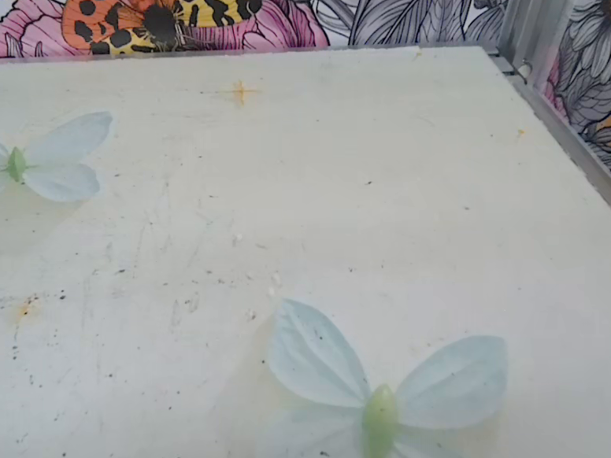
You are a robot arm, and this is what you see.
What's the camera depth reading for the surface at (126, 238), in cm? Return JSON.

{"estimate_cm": 26.9}

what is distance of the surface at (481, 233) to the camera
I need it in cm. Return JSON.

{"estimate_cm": 27.7}

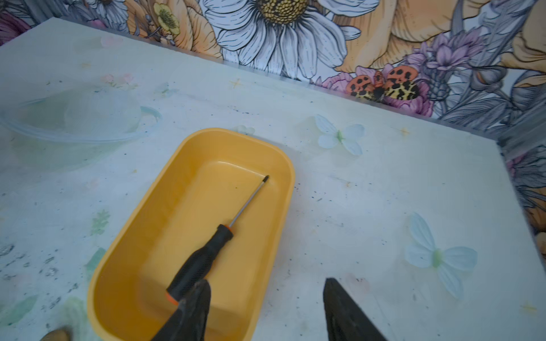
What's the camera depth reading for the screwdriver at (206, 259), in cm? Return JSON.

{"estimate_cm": 23.1}

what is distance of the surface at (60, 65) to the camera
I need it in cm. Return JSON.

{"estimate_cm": 41.2}

